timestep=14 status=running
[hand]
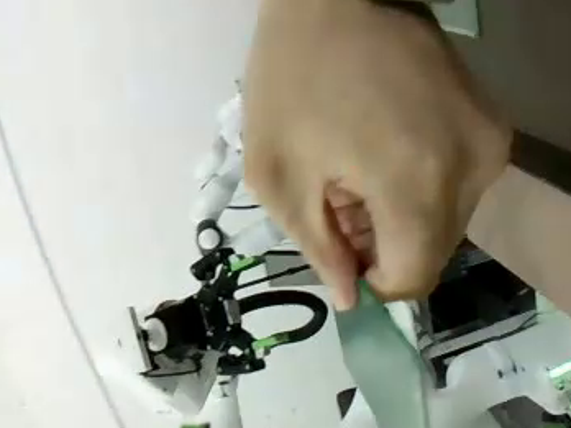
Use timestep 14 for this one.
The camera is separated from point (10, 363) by 11.2 ft.
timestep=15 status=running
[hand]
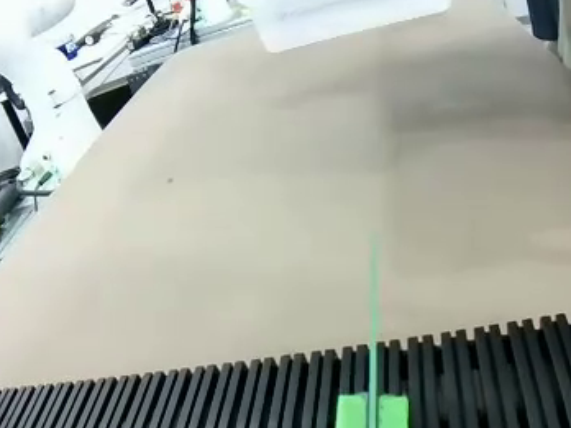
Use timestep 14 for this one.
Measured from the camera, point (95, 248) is 10.9 ft away.
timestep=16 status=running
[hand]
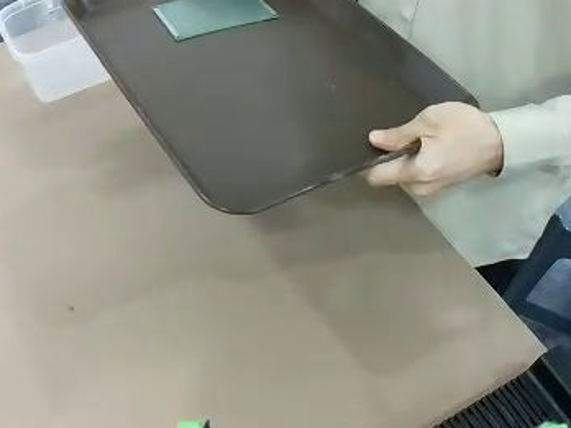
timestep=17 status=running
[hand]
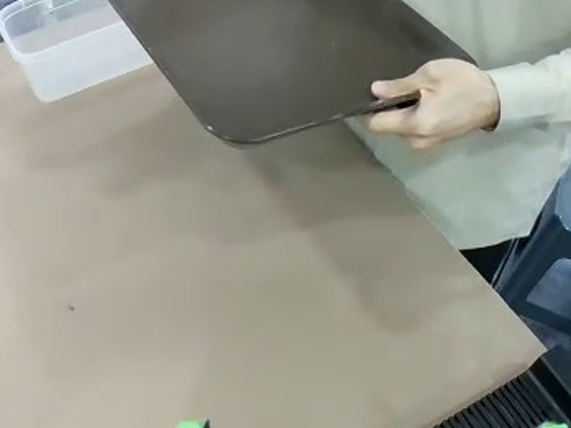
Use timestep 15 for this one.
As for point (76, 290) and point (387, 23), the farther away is point (387, 23).
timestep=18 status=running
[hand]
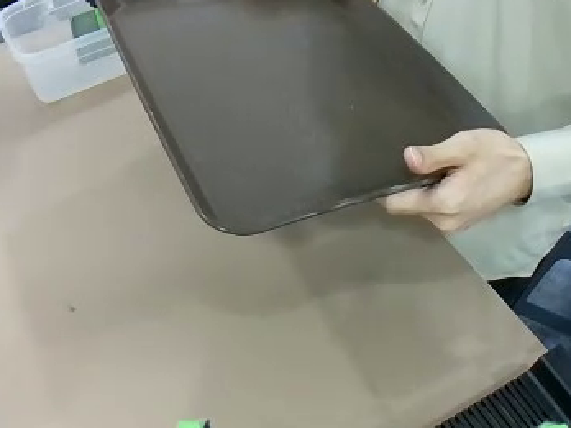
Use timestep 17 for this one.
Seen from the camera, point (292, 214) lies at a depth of 2.2 ft.
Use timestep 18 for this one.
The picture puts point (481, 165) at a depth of 1.5 ft.
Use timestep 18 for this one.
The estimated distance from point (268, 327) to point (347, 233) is 0.5 ft.
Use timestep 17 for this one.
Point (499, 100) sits 1.6 ft from the camera.
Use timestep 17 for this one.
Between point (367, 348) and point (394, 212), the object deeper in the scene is point (394, 212).
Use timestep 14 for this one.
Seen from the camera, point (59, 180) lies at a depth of 10.3 ft.
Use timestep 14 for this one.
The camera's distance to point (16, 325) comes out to 11.0 ft.
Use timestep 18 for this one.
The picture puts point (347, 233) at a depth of 2.2 ft.
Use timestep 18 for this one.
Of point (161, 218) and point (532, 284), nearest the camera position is point (161, 218).
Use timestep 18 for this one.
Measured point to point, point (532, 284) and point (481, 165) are 3.7 ft apart.
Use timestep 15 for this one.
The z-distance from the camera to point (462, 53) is 2.1 ft.
